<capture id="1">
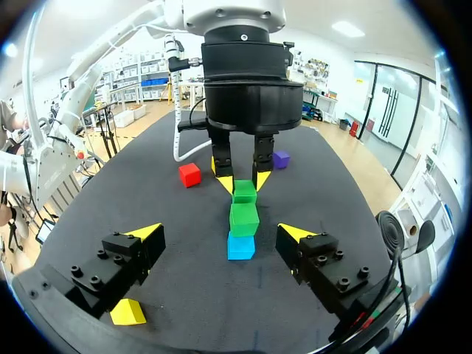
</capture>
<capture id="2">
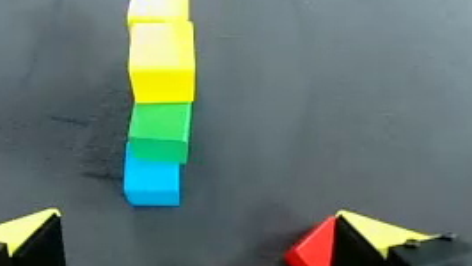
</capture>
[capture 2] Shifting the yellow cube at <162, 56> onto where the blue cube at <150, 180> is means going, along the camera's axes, 1 cm to the left, 7 cm down and 3 cm forward.
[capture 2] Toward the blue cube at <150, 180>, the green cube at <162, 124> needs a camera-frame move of 1 cm to the left, 3 cm down and 1 cm forward.
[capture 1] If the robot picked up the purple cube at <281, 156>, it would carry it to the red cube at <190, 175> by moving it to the left in the frame.
